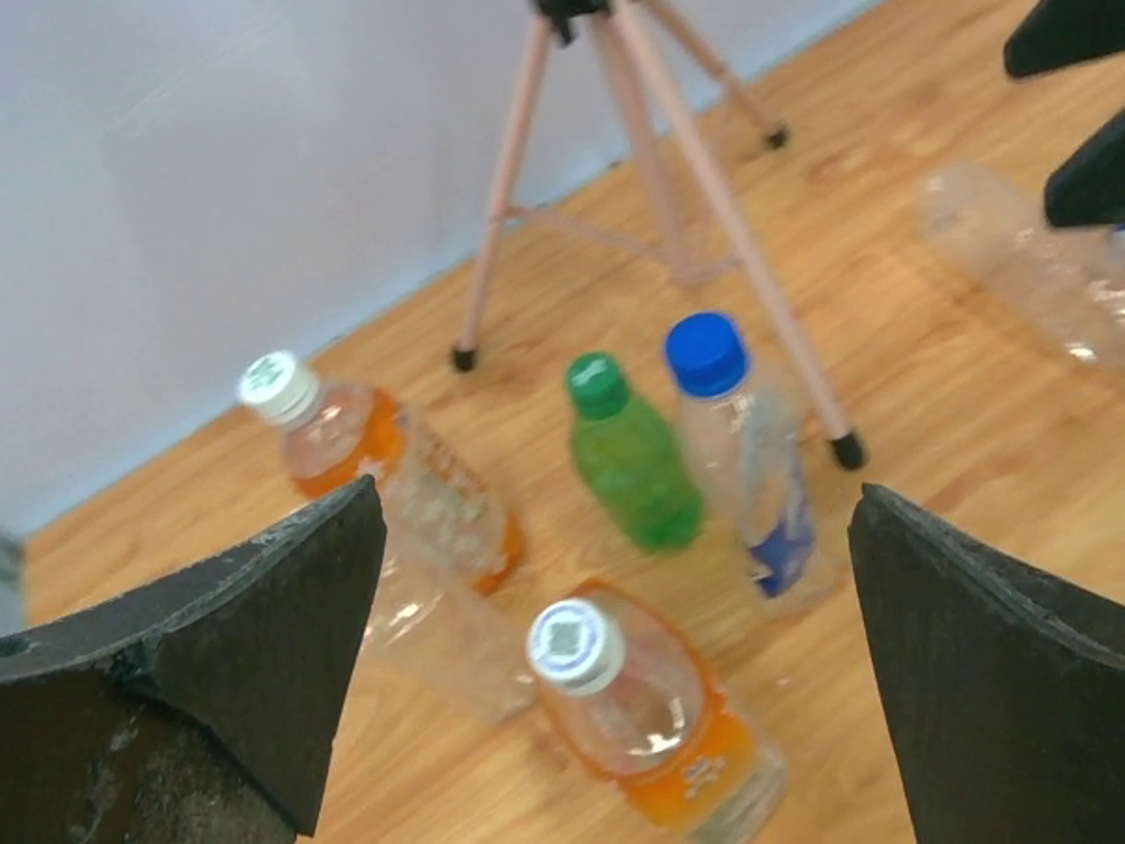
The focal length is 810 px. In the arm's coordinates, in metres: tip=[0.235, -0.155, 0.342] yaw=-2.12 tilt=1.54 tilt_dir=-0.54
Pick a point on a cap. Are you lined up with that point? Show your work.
Cap: pixel (573, 637)
Where the gripper would land if lowered straight down: (805, 823)
Offset right in the picture ≈ -0.057 m
Offset up in the picture ≈ 0.030 m
Picture right, in the arm's axes = (cos(yaw), sin(yaw)) = (cos(-2.12), sin(-2.12)) = (-0.522, -0.853)
Picture up, in the arm's axes = (-sin(yaw), cos(yaw)) = (0.853, -0.522)
Move = offset right · picture right + offset up · picture up = -0.057 · (-0.522, -0.853) + 0.030 · (0.853, -0.522) = (0.055, 0.033) m
Goal = tip + move = (0.235, -0.155) + (0.055, 0.033) = (0.290, -0.122) m
Length of the move = √(0.055² + 0.033²) = 0.064 m
Lined up (within 0.02 m)? 0.064 ≥ 0.02, so no
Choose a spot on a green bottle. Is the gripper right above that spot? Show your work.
Green bottle: pixel (624, 441)
Where the gripper would land if lowered straight down: (805, 823)
Offset right in the picture ≈ -0.060 m
Offset up in the picture ≈ 0.163 m
Picture right, in the arm's axes = (cos(yaw), sin(yaw)) = (cos(-2.12), sin(-2.12)) = (-0.522, -0.853)
Picture up, in the arm's axes = (-sin(yaw), cos(yaw)) = (0.853, -0.522)
Move = offset right · picture right + offset up · picture up = -0.060 · (-0.522, -0.853) + 0.163 · (0.853, -0.522) = (0.170, -0.034) m
Goal = tip + move = (0.235, -0.155) + (0.170, -0.034) = (0.405, -0.189) m
Length of the move = √(0.170² + (-0.034)²) = 0.173 m
Lined up (within 0.02 m)? 0.173 ≥ 0.02, so no
